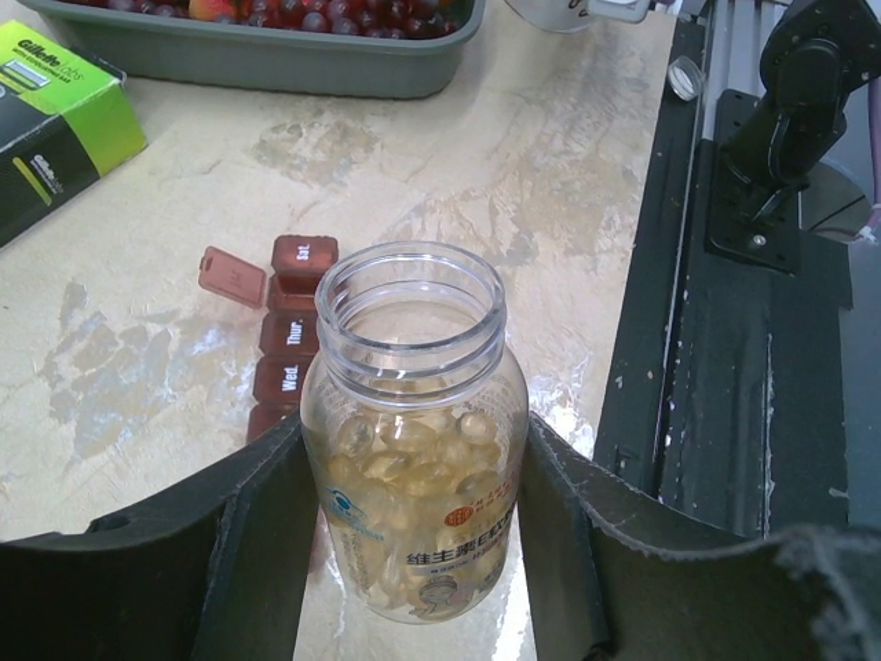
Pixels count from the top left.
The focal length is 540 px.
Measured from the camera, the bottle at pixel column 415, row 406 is 9.7 centimeters away.
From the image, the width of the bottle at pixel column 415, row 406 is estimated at 4.7 centimeters.
